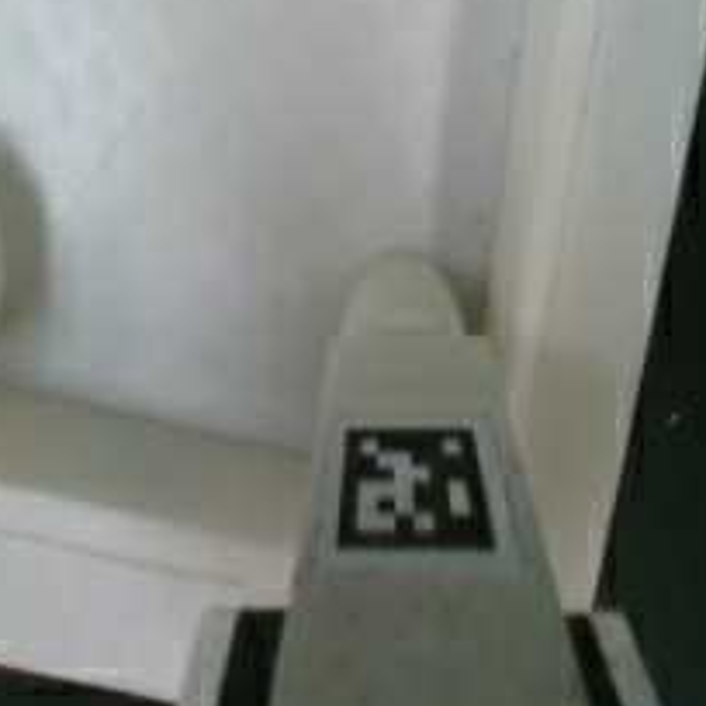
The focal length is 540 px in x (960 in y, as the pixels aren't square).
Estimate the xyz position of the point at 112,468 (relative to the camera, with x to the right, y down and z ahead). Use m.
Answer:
(-0.057, 0.015, 0.132)

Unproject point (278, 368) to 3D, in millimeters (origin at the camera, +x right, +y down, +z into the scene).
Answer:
(-19, 2, 143)

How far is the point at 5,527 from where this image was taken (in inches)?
4.91

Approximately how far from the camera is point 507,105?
0.420 ft

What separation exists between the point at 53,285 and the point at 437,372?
9.9cm

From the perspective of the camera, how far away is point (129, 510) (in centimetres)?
12.5

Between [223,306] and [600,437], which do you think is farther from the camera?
[223,306]

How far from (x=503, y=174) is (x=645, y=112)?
1.38 inches

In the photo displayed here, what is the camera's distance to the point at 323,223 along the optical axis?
0.135 m

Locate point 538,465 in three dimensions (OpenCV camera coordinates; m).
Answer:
(0.040, 0.014, 0.118)

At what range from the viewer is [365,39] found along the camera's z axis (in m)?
0.126

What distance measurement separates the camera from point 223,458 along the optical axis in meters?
0.141

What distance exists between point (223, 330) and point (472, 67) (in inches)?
2.81

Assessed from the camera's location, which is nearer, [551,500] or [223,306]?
[551,500]

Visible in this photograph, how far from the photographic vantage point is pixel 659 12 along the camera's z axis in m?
0.098

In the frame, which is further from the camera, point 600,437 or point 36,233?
point 36,233

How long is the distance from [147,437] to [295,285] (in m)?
0.044

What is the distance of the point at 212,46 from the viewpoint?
0.127m

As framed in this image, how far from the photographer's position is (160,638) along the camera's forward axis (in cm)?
12.9
